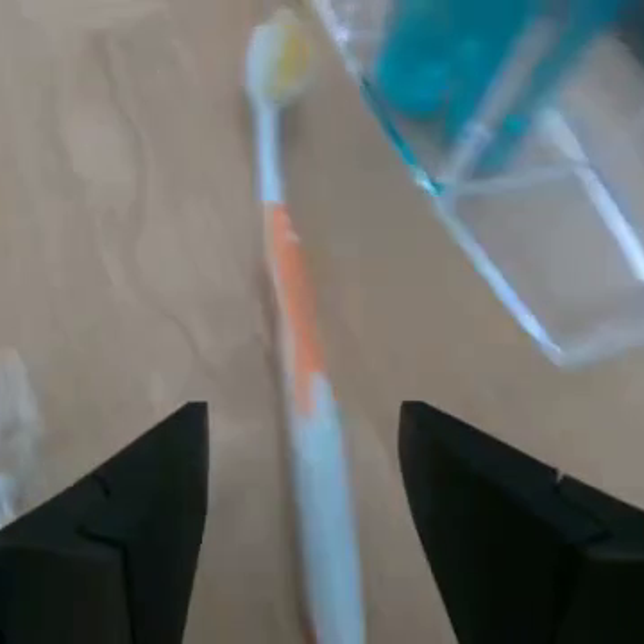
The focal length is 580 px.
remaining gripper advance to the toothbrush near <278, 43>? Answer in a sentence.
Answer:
Looking down the gripper's axis, the fingertips are behind the toothbrush near <278, 43> by 10.9 cm.
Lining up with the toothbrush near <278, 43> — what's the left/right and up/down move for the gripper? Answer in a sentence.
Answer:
Relative to where the gripper currently aims, the toothbrush near <278, 43> lies 0.1 cm left and 7.5 cm up.
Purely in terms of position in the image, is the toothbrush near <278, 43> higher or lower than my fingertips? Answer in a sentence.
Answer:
The toothbrush near <278, 43> is higher in the image.
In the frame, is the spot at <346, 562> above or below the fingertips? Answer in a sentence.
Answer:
In the frame, the spot at <346, 562> is below the fingertips.
